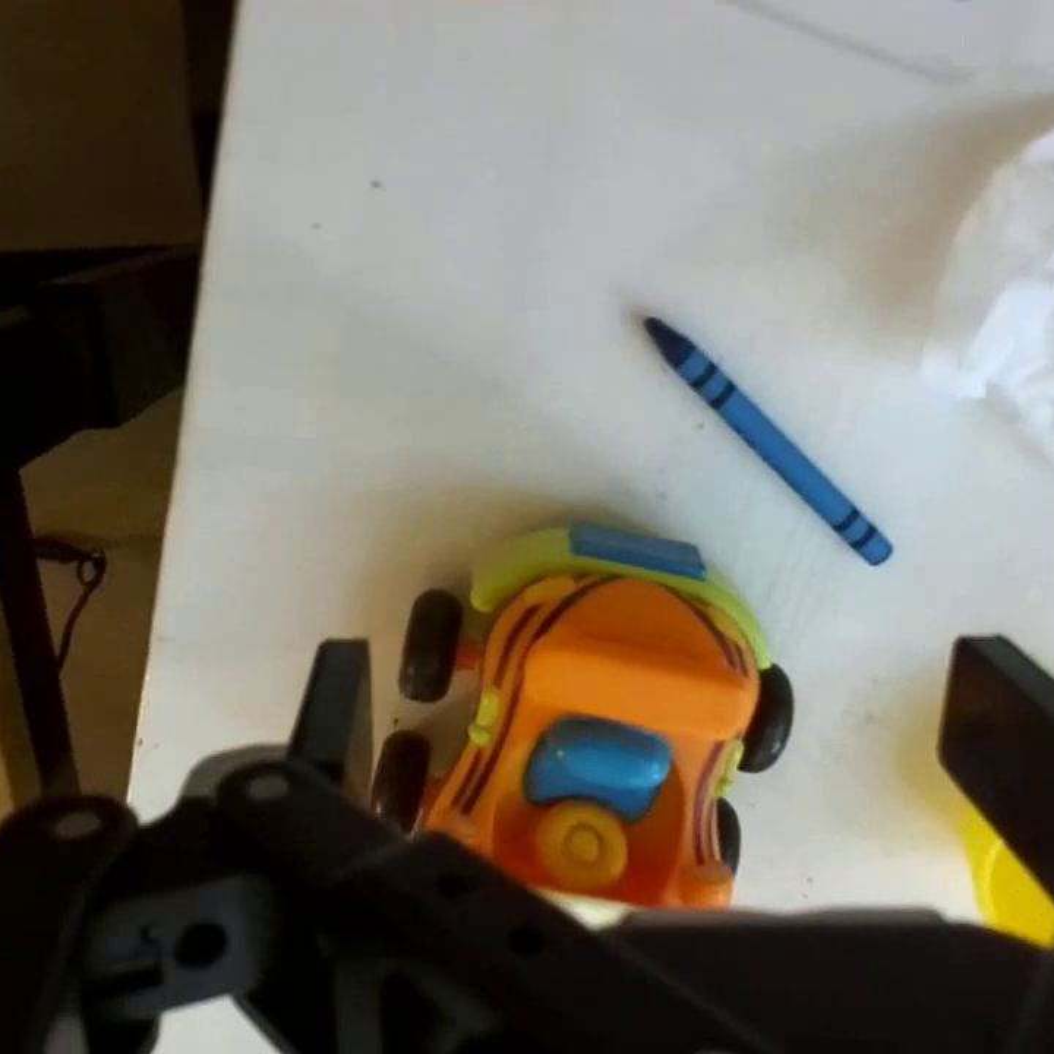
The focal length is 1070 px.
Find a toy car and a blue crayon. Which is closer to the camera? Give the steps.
Toy car: at (641, 659), depth ≈ 23.4 cm
Blue crayon: at (764, 438), depth ≈ 25.9 cm
Depths: 23.4 < 25.9
Closer: toy car
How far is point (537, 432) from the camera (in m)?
0.27
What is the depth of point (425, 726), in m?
0.29
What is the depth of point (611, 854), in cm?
24.9
